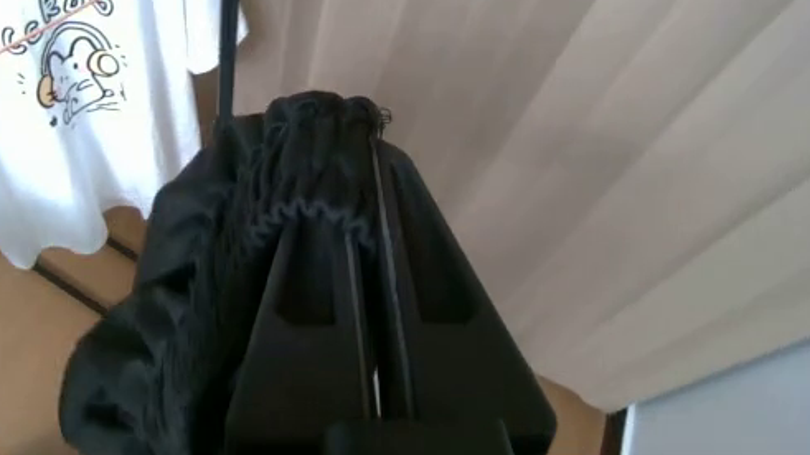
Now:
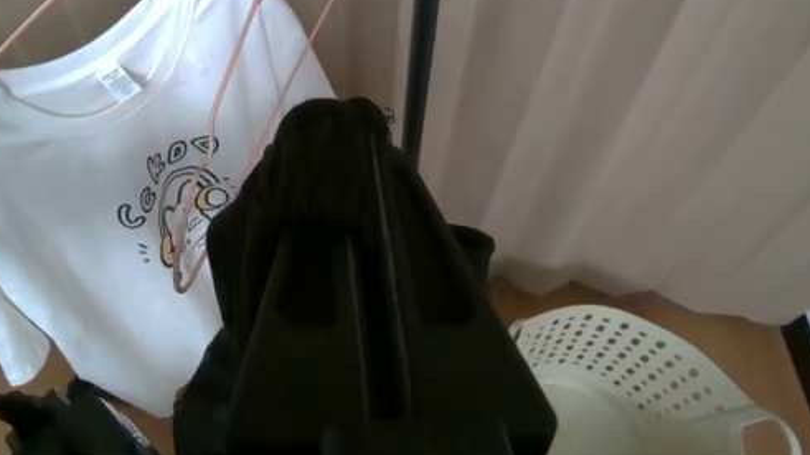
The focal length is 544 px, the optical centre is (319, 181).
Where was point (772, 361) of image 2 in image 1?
[588, 440]
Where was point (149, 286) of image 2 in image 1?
[21, 115]
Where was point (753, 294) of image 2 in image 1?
[592, 371]
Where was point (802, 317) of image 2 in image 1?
[624, 409]
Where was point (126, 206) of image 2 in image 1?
[10, 30]
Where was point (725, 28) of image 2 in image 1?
[602, 92]
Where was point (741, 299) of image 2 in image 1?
[582, 373]
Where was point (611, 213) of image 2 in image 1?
[485, 243]
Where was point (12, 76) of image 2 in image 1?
out of view
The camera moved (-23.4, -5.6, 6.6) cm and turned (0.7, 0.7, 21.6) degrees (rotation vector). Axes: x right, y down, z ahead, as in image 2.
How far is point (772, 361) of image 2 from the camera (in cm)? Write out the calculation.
In image 1: (588, 440)
Lens distortion: small
With the camera's turn undone = (588, 440) rotated by (-0.7, -0.7, -21.6) degrees = (658, 330)
Parallax in x = 658 − 772 = -114 px
Pixels from centre = 658 − 319 = 339 px
Depth = (focal length × move right − pixels from centre × move ahead) ÷ parallax = (544 × (-23.4) − 339 × 6.6) ÷ (-114) = (-12729.6 − 2237.4) ÷ (-114) = -14967 ÷ (-114) = 131.3 cm
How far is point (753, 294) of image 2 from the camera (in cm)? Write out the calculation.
In image 1: (592, 371)
Lens distortion: small
With the camera's turn undone = (592, 371) rotated by (-0.7, -0.7, -21.6) degrees = (636, 265)
Parallax in x = 636 − 753 = -117 px
Pixels from centre = 636 − 319 = 317 px
Depth = (focal length × move right − pixels from centre × move ahead) ÷ parallax = (544 × (-23.4) − 317 × 6.6) ÷ (-117) = (-12729.6 − 2092.2) ÷ (-117) = -14821.8 ÷ (-117) = 126.7 cm
